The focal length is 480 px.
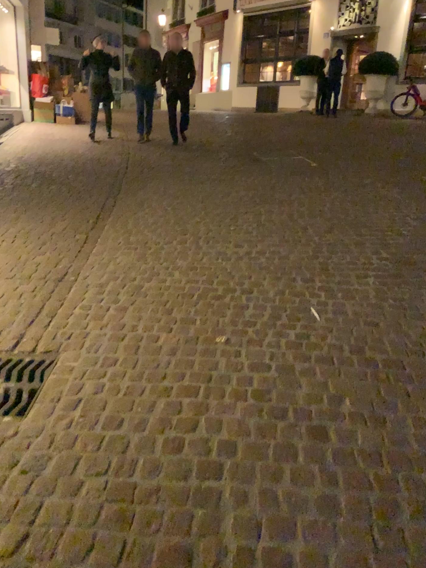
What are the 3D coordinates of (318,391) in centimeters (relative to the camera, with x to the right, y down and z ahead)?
(47, 48, 217)

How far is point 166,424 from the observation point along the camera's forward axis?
1972 millimetres

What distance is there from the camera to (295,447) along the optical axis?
6.08 feet

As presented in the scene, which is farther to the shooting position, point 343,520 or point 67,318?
point 67,318

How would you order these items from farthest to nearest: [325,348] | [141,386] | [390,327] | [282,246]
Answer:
[282,246]
[390,327]
[325,348]
[141,386]

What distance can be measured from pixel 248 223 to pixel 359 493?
301 cm

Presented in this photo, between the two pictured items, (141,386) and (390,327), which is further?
(390,327)

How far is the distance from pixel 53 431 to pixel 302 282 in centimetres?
189

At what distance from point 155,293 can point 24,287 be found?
2.85 ft

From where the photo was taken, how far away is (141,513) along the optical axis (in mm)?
1578

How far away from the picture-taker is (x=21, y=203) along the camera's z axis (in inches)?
185

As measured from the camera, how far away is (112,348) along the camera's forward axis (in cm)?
252

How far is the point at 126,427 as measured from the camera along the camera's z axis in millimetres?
1966

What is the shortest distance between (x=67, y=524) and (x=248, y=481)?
2.01 feet

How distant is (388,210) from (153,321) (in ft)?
9.79

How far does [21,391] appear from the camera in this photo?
88.0 inches

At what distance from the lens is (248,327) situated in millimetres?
2682

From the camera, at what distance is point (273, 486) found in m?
1.68

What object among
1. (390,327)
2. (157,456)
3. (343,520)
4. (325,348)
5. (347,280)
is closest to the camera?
(343,520)

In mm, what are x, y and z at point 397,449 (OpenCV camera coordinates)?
(701, 630, 1832)

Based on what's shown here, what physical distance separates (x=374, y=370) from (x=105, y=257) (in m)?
2.16

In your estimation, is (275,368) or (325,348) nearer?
(275,368)

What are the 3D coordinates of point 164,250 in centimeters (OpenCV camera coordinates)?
(-38, -26, 377)
